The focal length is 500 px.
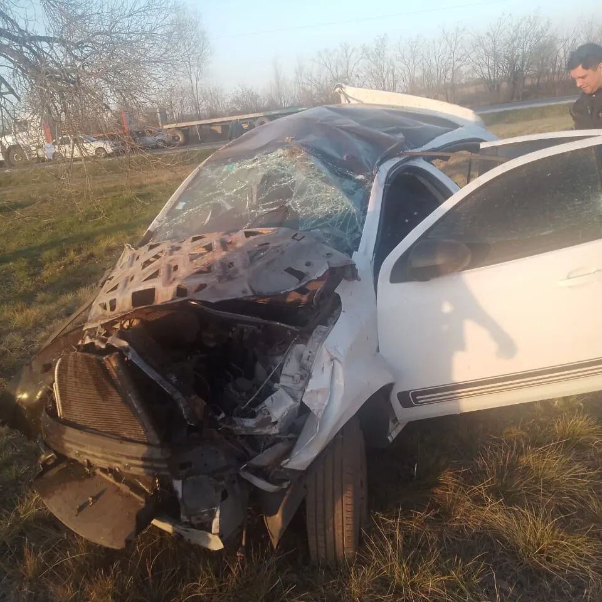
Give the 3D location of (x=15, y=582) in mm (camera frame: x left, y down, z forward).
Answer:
(1243, 1229, 2168)

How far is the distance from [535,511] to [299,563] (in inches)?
42.1

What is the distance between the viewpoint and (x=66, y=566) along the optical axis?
7.16ft

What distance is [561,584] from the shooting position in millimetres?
1916

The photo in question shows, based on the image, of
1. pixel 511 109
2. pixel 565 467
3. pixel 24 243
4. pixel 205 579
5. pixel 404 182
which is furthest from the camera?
pixel 511 109

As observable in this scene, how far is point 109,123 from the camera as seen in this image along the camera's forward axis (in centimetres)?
624

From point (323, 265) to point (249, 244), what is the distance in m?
0.36

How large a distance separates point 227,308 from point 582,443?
1.99 metres

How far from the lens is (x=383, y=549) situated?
6.85 ft

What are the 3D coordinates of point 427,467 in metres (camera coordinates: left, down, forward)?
(-0.64, 0.84, 2.52)

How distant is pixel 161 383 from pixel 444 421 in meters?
1.83

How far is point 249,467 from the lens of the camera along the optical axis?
1.83 meters

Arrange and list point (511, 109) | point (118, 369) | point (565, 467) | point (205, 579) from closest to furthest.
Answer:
point (118, 369)
point (205, 579)
point (565, 467)
point (511, 109)

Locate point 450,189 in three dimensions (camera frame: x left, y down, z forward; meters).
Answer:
(-1.10, -0.83, 3.67)

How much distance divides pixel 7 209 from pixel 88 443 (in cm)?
882

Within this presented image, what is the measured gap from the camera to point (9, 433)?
10.7ft

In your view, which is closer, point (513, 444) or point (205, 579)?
point (205, 579)

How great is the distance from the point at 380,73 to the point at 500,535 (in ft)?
102

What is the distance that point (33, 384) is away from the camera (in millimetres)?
2244

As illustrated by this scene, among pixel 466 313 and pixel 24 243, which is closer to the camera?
pixel 466 313

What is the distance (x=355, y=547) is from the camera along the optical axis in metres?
2.07

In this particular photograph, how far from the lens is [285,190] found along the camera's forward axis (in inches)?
119

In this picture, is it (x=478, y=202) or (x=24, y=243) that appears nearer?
(x=478, y=202)
